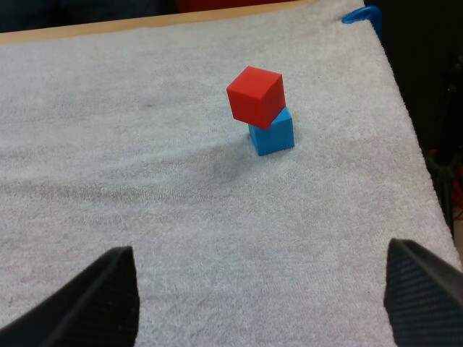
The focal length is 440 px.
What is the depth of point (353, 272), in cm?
35.9
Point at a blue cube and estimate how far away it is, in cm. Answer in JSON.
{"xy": [270, 140], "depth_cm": 45.1}
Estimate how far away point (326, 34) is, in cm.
61.2
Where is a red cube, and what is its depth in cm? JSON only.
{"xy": [256, 93], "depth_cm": 40.7}
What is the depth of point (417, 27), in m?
0.923
